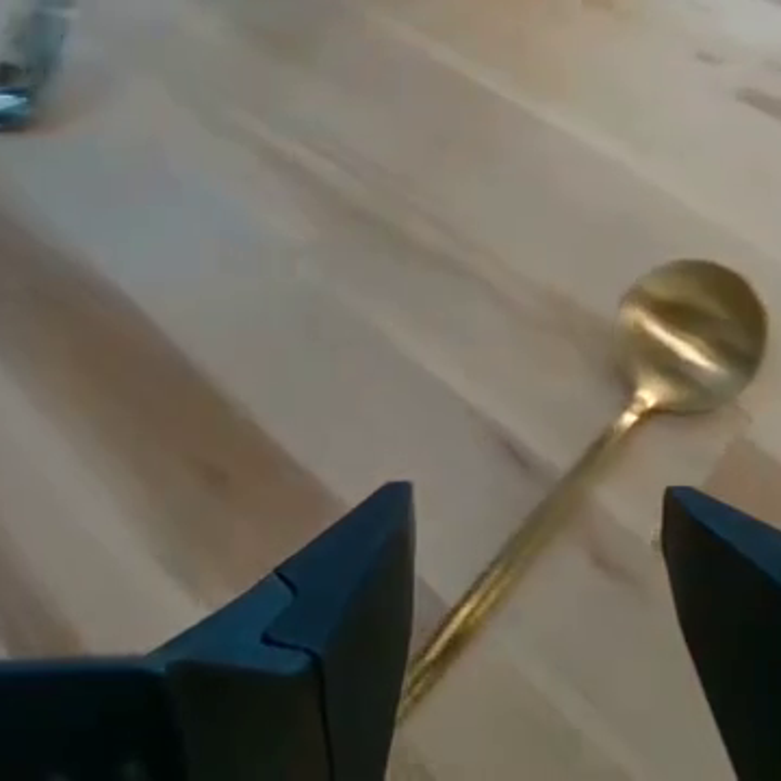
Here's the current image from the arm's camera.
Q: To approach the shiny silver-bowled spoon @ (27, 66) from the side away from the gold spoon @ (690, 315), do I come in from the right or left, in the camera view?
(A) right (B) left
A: B
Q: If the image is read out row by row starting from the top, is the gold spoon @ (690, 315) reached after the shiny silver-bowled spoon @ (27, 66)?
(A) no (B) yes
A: B
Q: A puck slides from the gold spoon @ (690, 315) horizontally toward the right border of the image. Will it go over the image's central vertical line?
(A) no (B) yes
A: A
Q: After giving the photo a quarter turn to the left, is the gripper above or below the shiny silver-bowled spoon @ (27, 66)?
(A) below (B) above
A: B
